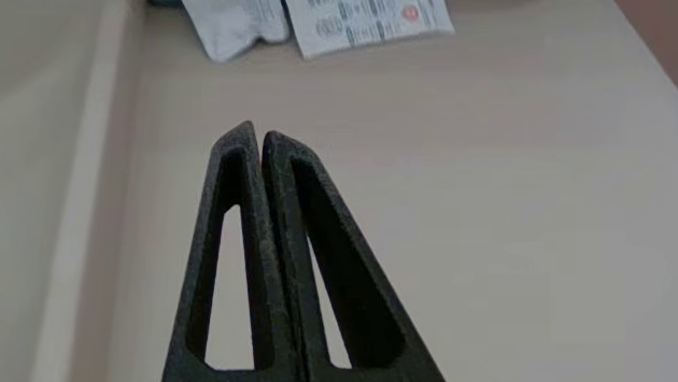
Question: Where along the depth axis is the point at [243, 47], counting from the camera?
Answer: 48.9 centimetres

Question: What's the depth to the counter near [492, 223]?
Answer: 41.9 centimetres

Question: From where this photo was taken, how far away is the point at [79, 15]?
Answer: 44.1 centimetres

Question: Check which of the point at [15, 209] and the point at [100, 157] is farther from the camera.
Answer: the point at [15, 209]

